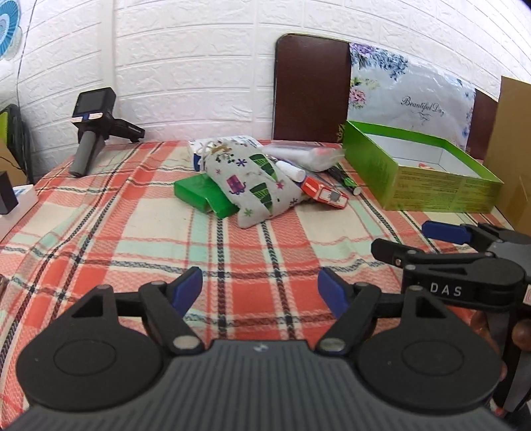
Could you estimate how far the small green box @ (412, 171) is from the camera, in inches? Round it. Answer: ~11 inches
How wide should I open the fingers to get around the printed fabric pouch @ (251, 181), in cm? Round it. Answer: ~7 centimetres
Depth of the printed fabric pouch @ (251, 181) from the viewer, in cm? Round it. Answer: ~27 centimetres
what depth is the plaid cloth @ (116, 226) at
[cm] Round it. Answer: ~25 centimetres
